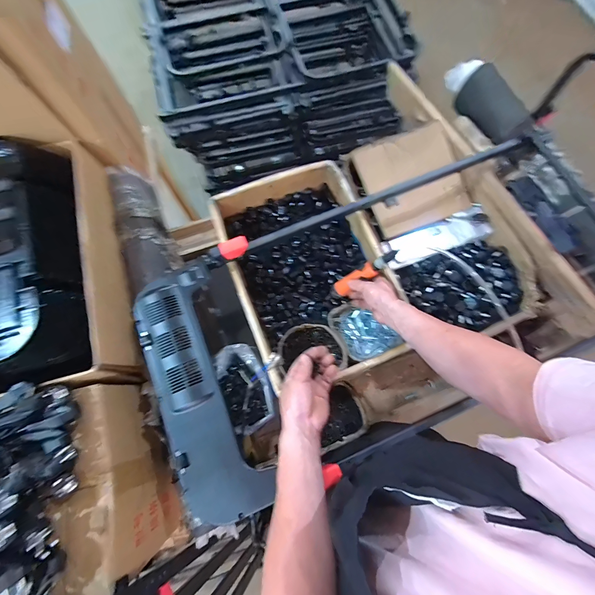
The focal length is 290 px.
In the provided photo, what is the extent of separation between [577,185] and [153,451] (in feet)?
3.843

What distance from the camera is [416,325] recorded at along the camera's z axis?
0.537 m

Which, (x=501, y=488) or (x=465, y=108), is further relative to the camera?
(x=465, y=108)

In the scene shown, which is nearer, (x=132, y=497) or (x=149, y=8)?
(x=132, y=497)

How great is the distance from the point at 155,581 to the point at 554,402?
0.720 meters

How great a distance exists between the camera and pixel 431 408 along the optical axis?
1035 millimetres

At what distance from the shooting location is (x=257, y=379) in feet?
2.054

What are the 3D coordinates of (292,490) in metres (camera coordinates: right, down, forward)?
(-0.008, 0.275, 0.417)

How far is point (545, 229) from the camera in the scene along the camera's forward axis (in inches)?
28.11

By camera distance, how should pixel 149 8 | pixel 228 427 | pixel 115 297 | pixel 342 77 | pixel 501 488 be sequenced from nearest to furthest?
pixel 501 488
pixel 228 427
pixel 115 297
pixel 149 8
pixel 342 77

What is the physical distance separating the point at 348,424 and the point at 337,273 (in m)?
0.390

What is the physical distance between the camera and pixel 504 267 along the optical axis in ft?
2.463

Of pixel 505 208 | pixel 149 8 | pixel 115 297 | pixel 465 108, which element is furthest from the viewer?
pixel 149 8

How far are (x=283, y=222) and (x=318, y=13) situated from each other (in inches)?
70.52

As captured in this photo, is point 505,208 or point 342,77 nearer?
point 505,208

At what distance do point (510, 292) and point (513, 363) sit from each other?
0.394m

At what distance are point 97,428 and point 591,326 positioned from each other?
1.093 meters

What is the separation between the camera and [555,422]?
30.1 centimetres

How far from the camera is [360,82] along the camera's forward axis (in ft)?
4.922

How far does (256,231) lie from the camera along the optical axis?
82.5 cm

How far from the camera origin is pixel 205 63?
139.8 centimetres

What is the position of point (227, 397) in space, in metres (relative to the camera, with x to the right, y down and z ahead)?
(-0.149, 0.213, 0.620)

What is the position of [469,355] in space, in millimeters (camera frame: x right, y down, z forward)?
(267, 90, 452)
